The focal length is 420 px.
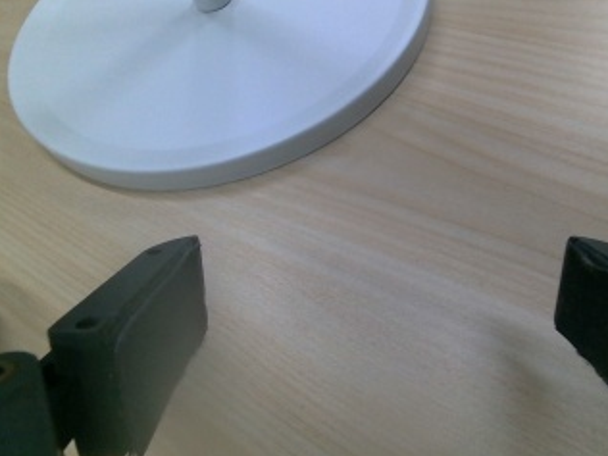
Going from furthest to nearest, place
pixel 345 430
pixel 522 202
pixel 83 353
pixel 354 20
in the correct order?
pixel 354 20 > pixel 522 202 > pixel 345 430 > pixel 83 353

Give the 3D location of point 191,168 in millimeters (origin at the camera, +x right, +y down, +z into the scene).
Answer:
(-41, -22, 158)

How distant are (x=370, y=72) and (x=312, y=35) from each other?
0.037m

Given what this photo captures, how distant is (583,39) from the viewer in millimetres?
164

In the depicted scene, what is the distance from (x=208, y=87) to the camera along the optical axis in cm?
17.9

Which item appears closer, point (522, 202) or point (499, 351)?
point (499, 351)

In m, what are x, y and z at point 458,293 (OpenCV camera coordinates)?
(0.048, 0.020, 0.127)

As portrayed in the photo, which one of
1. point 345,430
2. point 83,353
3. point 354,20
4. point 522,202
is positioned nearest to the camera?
point 83,353

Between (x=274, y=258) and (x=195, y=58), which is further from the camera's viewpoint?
(x=195, y=58)

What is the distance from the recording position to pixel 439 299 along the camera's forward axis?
127 mm

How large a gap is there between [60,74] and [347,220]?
15.7 cm

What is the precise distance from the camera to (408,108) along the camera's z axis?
0.543 feet

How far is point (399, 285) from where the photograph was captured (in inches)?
5.20

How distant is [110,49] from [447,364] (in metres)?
0.203

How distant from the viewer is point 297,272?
0.142m

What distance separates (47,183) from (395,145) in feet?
0.483

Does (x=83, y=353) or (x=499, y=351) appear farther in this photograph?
(x=499, y=351)

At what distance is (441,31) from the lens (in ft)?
0.599

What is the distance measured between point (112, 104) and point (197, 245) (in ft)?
0.406

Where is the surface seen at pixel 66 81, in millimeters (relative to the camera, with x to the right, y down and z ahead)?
(-108, -67, 202)

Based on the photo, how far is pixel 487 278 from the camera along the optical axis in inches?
5.00

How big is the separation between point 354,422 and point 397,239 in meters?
0.059

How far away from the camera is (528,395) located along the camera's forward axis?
0.359 feet
